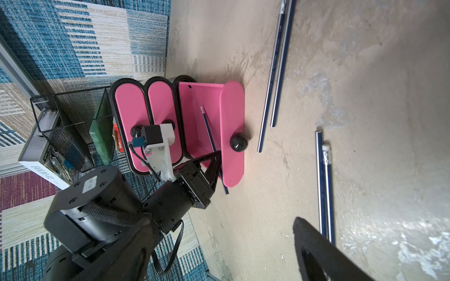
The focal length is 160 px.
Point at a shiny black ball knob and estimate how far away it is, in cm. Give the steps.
Location: (239, 139)
Edge pixels: (232, 149), (245, 135)
Apparent size = sqrt((245 - 232)**2 + (149 - 135)**2) = 19 px
Physical size ~ 3.0 cm
Depth = focal length * physical size / apparent size = 160 * 3.0 / 19 = 25.3 cm
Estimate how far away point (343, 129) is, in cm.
15.5
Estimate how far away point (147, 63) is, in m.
0.582
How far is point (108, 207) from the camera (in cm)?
17.0
